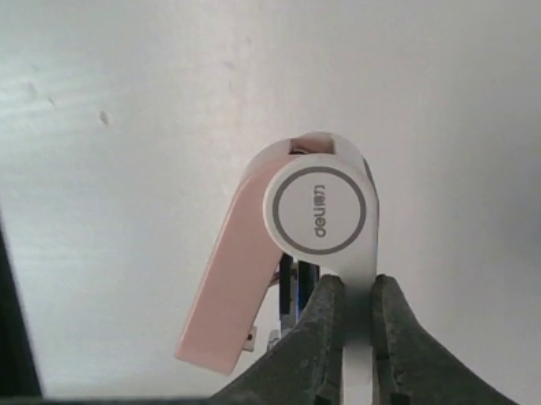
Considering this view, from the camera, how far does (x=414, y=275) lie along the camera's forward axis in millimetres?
226

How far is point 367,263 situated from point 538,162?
4.05 inches

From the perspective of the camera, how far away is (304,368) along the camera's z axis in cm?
8.7

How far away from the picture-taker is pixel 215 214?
0.255m

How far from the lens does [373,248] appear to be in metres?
0.132

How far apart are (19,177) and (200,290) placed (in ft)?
0.593

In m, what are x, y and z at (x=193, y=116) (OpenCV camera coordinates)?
(-0.030, -0.035, 0.250)

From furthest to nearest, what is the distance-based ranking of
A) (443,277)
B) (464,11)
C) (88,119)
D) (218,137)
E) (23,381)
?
(23,381) > (88,119) > (218,137) > (443,277) > (464,11)

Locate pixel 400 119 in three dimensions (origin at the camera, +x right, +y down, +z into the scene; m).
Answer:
(0.049, -0.031, 0.216)

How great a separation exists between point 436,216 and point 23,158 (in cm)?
18.9

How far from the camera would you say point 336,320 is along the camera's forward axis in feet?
0.355

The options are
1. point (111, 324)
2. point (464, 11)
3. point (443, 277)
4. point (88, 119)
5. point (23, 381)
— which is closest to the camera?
point (464, 11)

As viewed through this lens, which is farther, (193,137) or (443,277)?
(193,137)

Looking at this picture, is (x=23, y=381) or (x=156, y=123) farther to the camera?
(x=23, y=381)

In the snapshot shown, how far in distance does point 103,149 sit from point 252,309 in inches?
6.03

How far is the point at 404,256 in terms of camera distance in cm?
22.6

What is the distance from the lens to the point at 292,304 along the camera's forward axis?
141mm

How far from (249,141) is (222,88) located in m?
0.024

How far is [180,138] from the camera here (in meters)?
0.255

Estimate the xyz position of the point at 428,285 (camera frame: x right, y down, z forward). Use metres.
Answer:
(0.062, 0.033, 0.225)

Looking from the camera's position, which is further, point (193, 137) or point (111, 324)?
point (111, 324)

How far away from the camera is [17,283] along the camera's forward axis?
308 mm

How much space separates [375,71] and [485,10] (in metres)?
0.044
